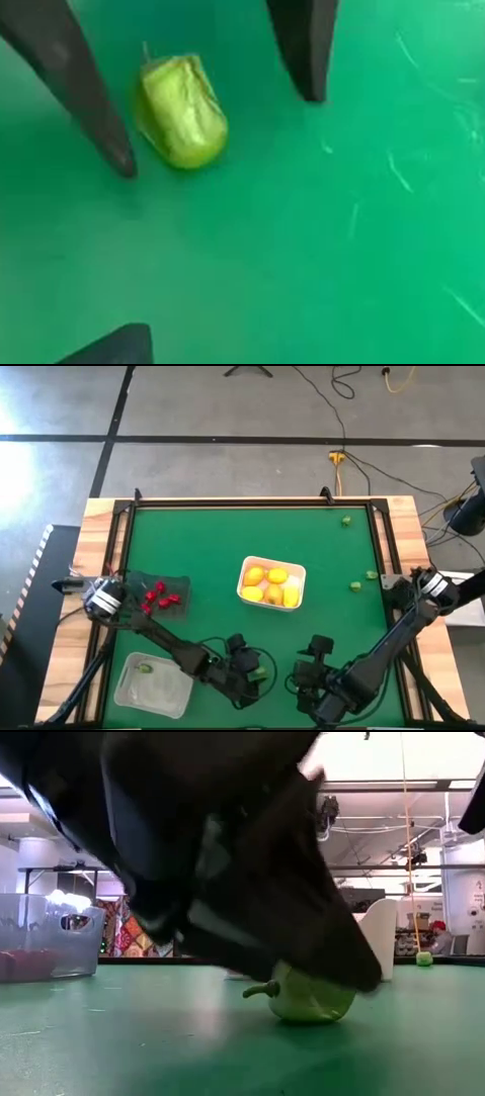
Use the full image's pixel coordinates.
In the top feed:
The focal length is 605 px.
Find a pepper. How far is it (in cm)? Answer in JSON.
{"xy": [182, 112], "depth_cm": 19.1}
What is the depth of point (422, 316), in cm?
21.6
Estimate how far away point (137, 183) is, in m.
0.21
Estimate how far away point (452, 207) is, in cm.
23.0
